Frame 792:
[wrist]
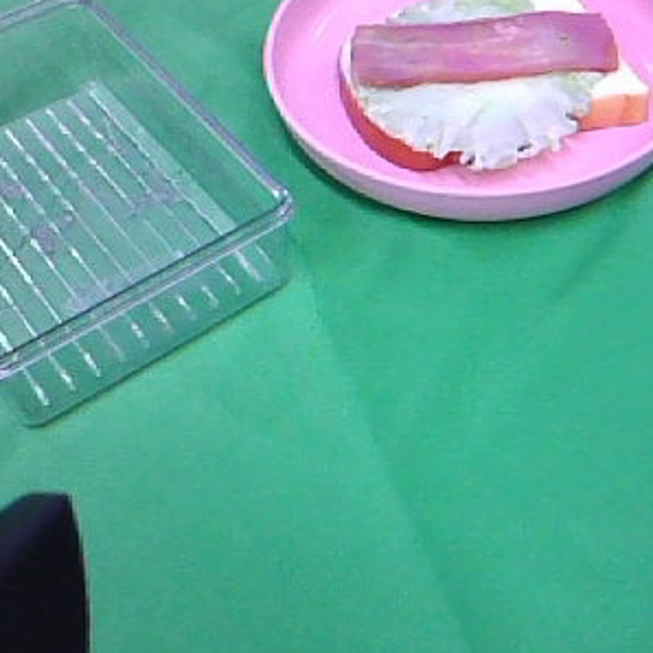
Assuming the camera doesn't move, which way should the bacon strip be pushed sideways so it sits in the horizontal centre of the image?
left
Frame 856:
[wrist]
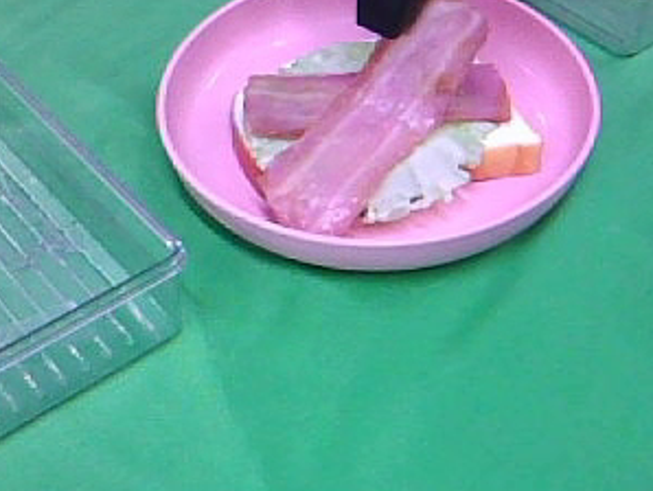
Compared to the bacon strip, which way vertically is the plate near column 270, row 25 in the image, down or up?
up
